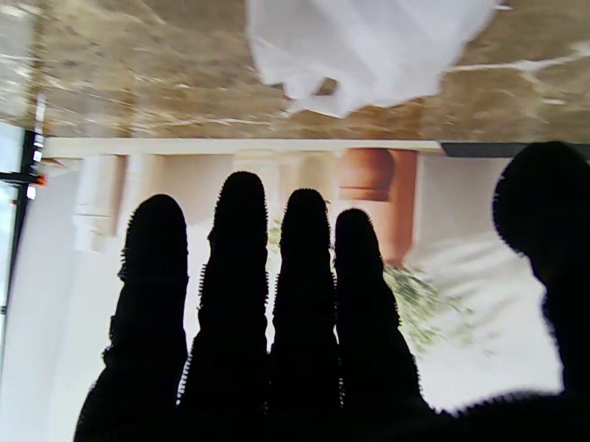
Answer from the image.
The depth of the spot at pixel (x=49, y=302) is 658 millimeters.
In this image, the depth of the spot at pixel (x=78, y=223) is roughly 654 millimeters.
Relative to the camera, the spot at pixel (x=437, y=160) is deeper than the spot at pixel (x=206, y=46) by 228 millimeters.
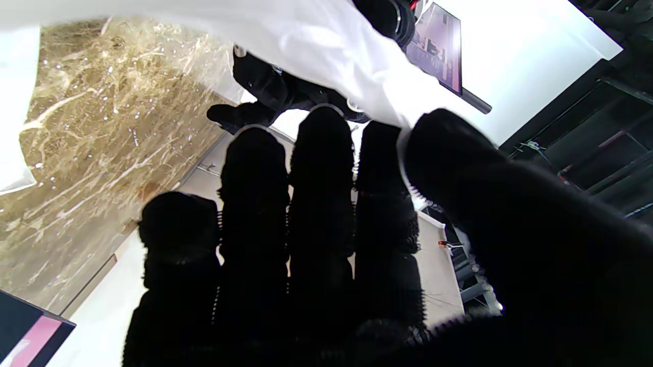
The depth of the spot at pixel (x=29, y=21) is 174 millimeters.
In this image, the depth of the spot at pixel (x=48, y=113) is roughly 227 millimeters.
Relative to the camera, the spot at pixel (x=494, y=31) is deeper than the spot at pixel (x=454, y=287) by 1253 millimeters.
